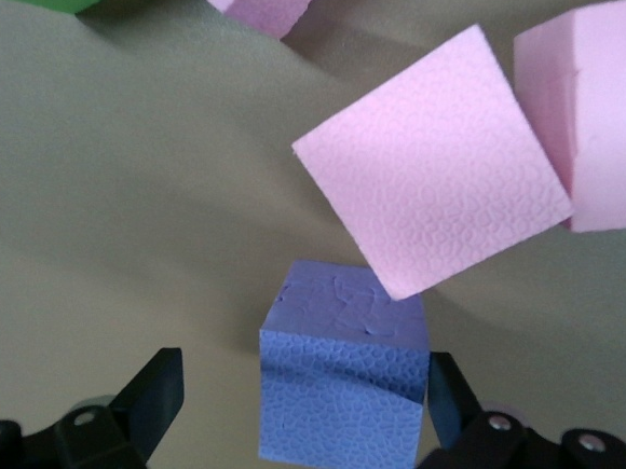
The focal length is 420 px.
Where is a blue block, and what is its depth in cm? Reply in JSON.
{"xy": [344, 349], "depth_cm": 14.2}
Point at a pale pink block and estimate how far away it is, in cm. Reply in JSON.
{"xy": [433, 169], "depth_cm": 11.9}
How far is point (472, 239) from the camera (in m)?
0.123
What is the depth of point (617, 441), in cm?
9.6
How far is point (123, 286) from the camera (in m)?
0.223
